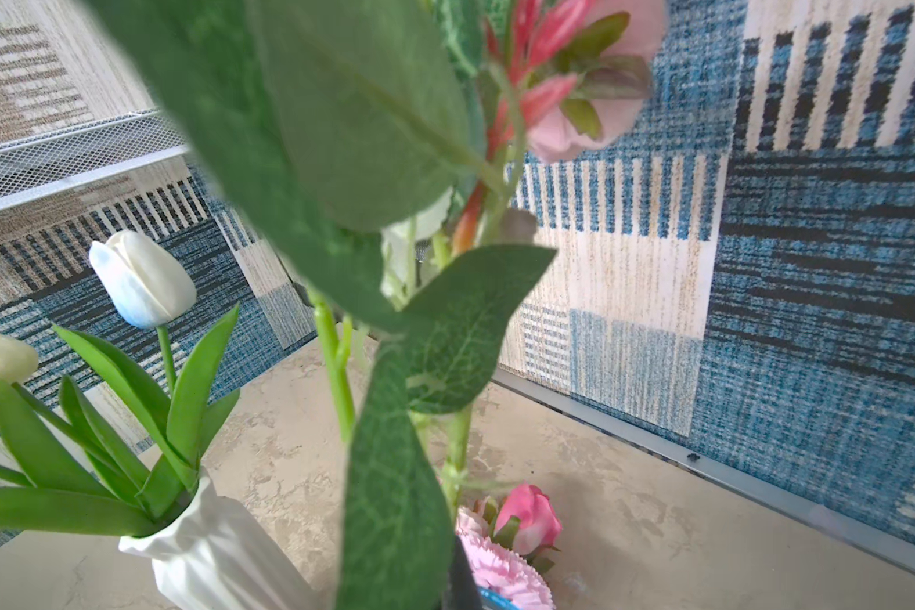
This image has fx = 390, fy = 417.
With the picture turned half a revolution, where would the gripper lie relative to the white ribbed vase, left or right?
left
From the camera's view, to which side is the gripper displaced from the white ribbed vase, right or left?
right
